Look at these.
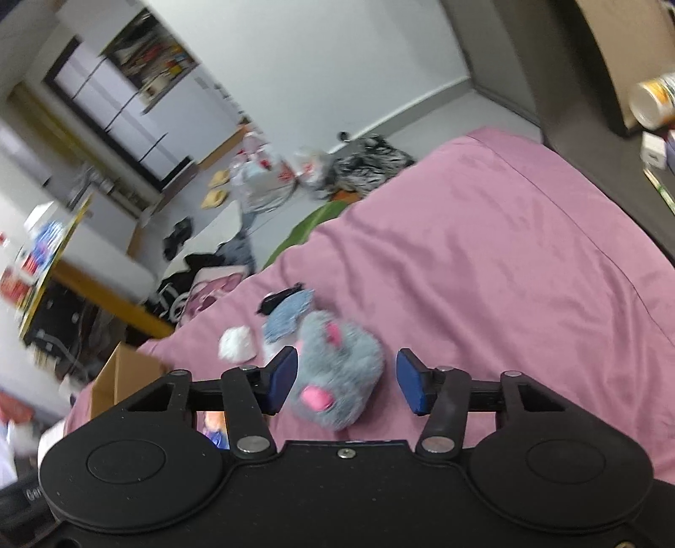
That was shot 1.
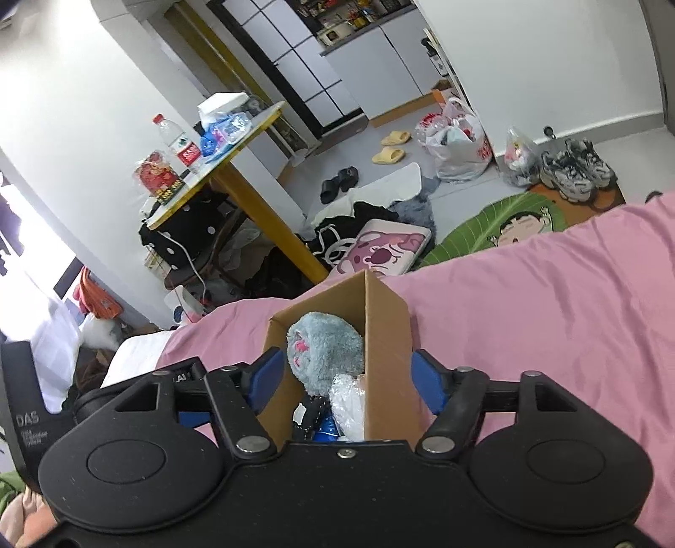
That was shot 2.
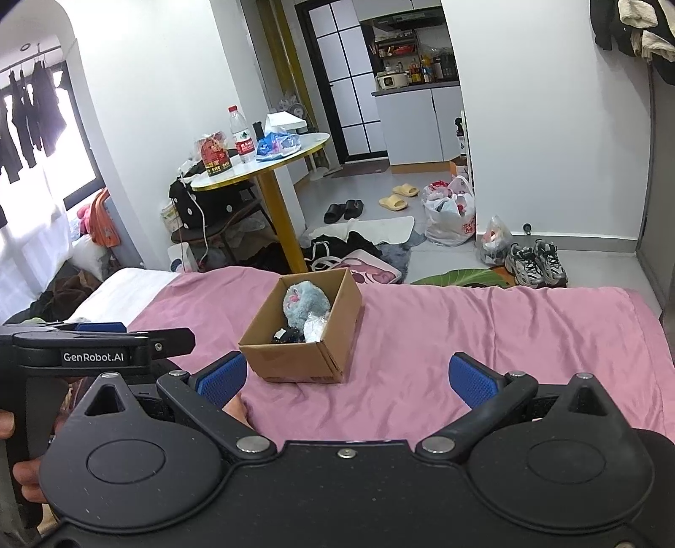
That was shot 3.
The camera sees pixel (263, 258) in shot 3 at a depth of 155.5 centimetres.
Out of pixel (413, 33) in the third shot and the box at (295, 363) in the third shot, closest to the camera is the box at (295, 363) in the third shot.
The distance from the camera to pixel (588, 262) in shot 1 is 19.7 centimetres.
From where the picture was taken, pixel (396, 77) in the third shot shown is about 210.2 centimetres away.
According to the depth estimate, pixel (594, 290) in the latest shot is 45.7 centimetres from the camera.
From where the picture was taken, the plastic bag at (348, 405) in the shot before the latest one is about 26.6 centimetres away.
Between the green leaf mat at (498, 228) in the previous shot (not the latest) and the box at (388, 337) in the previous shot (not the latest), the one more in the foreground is the box.
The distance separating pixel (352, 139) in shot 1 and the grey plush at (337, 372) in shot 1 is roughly 119.6 centimetres.
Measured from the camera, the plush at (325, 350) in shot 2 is 32.2 centimetres away.
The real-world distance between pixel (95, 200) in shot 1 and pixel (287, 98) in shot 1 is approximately 214.6 centimetres.
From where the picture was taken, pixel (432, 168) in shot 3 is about 244.6 centimetres away.
